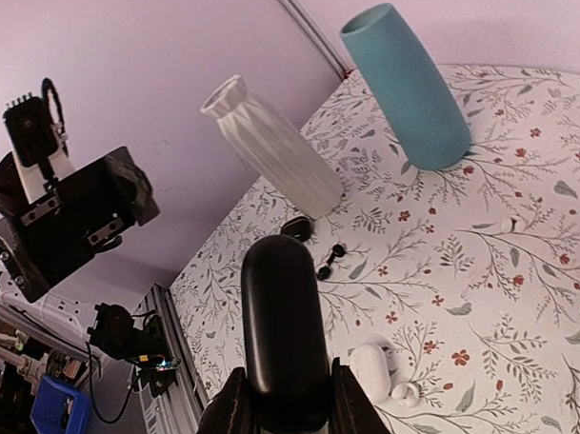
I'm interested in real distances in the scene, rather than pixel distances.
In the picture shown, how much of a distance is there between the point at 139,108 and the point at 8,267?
523mm

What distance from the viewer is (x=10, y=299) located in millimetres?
396

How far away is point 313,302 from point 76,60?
2.296 ft

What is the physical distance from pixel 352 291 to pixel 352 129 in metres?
0.332

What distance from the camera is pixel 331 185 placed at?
483 millimetres

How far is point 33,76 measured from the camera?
0.475 m

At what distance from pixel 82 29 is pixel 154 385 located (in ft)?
2.348

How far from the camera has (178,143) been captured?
680 millimetres

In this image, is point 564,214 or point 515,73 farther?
point 515,73

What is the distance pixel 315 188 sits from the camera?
469 millimetres

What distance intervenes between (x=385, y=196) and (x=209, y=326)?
35.8cm

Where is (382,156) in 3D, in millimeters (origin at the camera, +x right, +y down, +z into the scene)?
(147, -96, 497)

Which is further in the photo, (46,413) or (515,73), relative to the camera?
(46,413)

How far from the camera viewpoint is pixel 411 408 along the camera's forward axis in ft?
0.843

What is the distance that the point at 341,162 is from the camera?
557mm

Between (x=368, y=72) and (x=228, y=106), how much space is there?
0.564ft

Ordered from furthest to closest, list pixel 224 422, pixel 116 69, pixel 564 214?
pixel 116 69
pixel 564 214
pixel 224 422

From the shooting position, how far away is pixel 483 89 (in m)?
0.424

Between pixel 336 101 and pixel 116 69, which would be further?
pixel 336 101

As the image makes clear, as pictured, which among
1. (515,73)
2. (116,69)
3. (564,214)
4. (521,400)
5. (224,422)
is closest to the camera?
(224,422)

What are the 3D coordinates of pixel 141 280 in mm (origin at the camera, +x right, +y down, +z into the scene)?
(-369, 158, 741)

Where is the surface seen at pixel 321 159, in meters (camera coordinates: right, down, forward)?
(0.046, -0.084, 0.471)

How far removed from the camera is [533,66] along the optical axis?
0.371m
